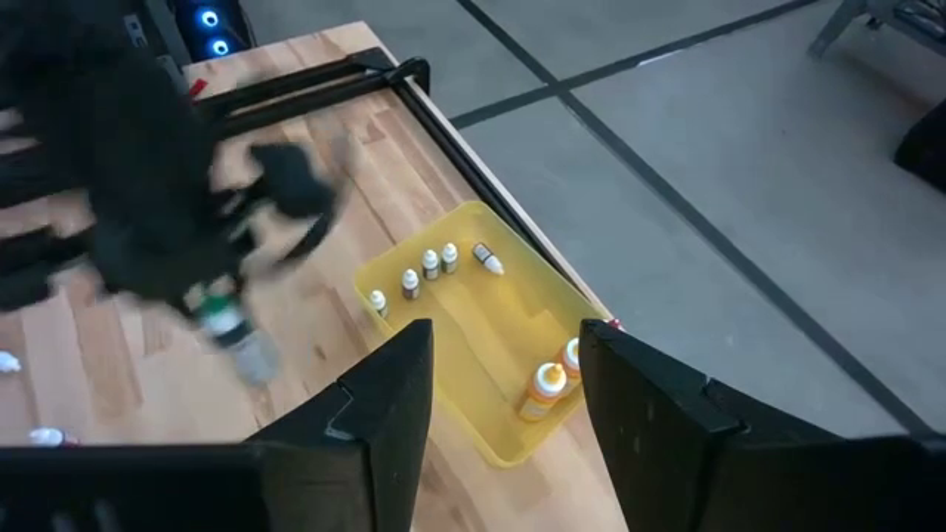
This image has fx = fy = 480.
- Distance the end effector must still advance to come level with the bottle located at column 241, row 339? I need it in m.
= 0.213
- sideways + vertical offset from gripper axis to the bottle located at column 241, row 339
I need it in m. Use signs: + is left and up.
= [+0.178, -0.121]
